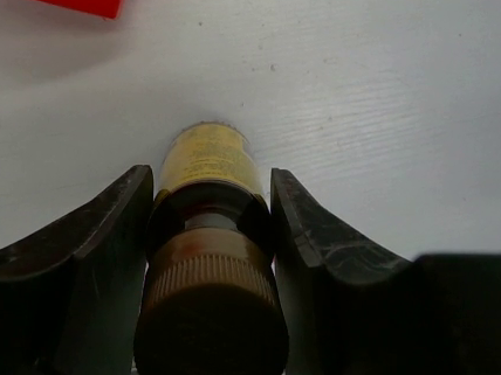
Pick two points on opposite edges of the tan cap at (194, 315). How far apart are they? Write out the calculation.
Real span ≈ 2.6 cm
Edges: (141, 315), (281, 315)
Span in the image = 281 - 141 = 140 px
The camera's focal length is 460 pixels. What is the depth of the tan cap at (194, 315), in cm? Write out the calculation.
Depth = focal length * real span / span in the image = 460 * 2.6 / 140 = 8.5 cm
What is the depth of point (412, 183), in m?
0.245
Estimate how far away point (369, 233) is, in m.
0.250
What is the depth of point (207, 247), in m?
0.099
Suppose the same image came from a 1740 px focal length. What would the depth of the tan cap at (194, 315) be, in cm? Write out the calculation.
Depth = focal length * real span / span in the image = 1740 * 2.6 / 140 = 32.3 cm
